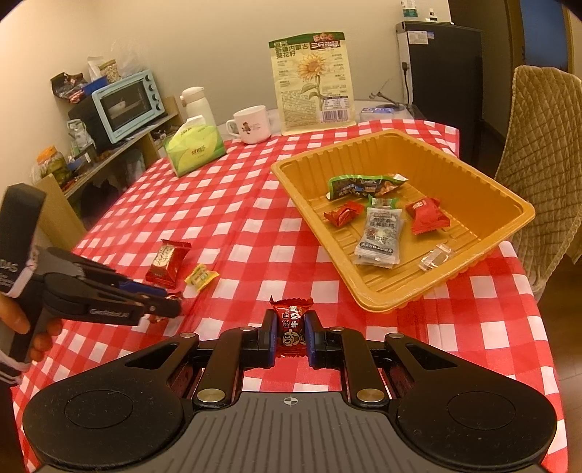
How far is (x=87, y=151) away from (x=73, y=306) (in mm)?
1170

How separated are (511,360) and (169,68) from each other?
170.9cm

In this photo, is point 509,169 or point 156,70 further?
point 156,70

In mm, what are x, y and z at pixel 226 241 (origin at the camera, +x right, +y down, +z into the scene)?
(-87, -14, 364)

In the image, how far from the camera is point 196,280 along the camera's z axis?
0.30 m

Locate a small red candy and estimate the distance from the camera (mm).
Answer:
(291, 326), 123 mm

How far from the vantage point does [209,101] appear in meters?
1.28

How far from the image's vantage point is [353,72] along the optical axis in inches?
41.28

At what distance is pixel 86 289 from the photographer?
16.2cm

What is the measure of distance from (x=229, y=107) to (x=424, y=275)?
1436 millimetres

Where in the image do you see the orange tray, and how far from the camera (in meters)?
(367,291), 0.181 meters

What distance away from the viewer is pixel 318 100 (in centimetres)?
59.0

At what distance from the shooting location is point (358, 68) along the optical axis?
1.03m

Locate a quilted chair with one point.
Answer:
(546, 146)

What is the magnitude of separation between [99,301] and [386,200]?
1.073ft

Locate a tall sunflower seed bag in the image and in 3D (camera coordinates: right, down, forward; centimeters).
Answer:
(313,82), at (5.6, -41.3, 57.3)

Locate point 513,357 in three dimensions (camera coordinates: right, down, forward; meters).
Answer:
(0.195, 0.092, 0.164)

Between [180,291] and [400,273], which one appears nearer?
[400,273]

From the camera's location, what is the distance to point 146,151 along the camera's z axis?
119.6cm

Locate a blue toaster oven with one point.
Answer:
(127, 104)

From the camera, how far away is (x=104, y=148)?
1.03 meters

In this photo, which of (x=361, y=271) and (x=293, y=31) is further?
(x=293, y=31)
